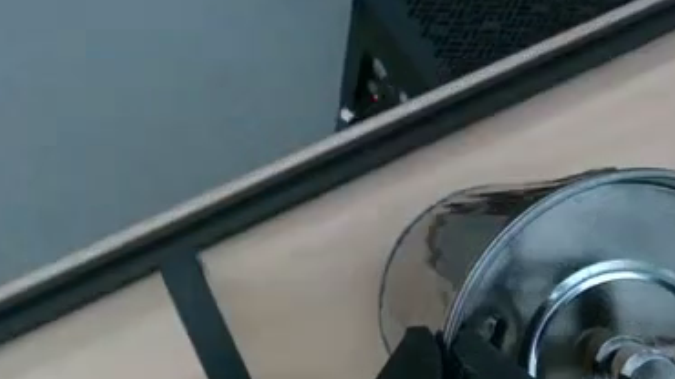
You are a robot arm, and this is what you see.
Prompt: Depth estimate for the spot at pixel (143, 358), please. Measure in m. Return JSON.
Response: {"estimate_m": 0.341}

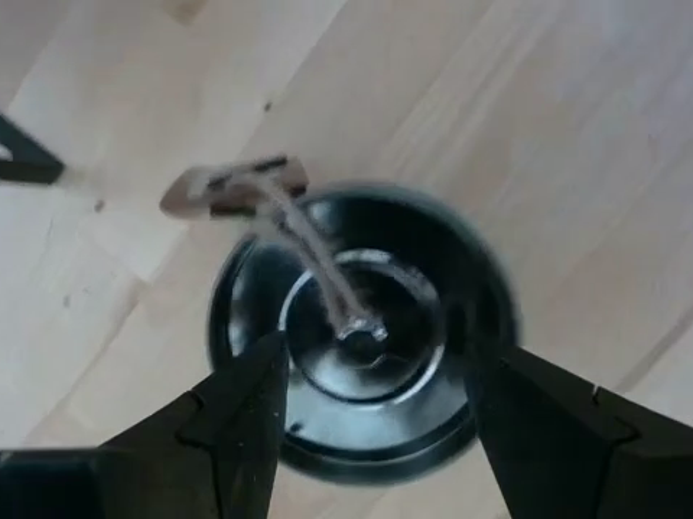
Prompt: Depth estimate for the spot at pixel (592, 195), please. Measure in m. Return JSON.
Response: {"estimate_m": 0.193}

